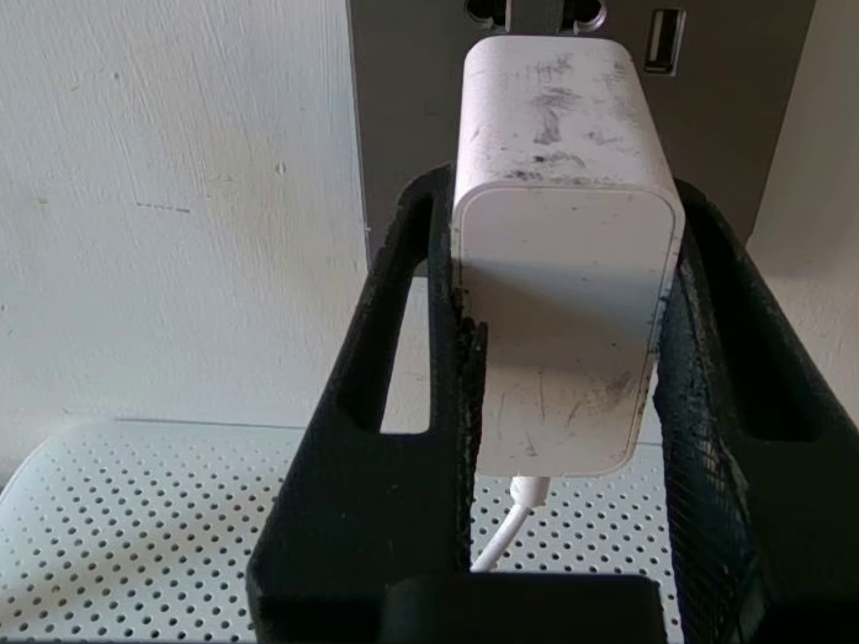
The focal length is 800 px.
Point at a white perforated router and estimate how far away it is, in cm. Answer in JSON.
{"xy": [567, 217], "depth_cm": 10.1}
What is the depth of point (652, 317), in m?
0.110
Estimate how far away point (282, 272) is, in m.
0.210
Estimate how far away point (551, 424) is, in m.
0.121
